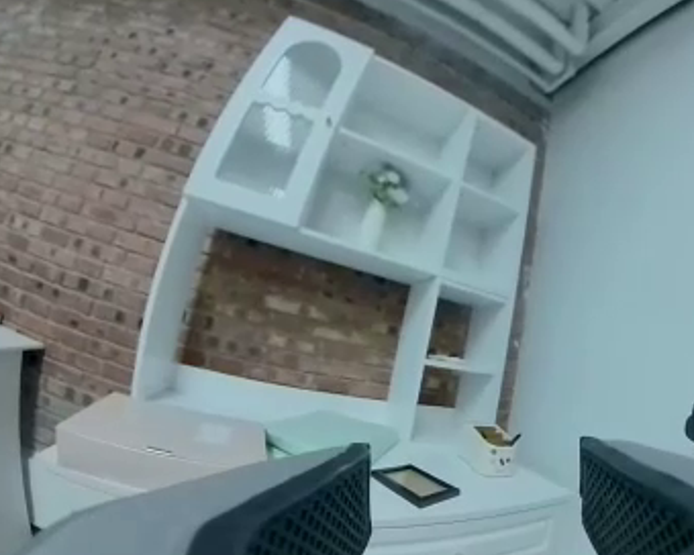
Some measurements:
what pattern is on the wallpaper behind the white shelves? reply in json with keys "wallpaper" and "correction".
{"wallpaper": false, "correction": "the wall behind the shelves is brick, not wallpaper"}
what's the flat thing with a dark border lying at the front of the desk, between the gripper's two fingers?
a picture frame
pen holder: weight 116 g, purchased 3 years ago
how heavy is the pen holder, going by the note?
116 g
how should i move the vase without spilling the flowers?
keep it upright, grip it gently
Estimate the distance from the camera to the spot at (533, 300).
1193 mm
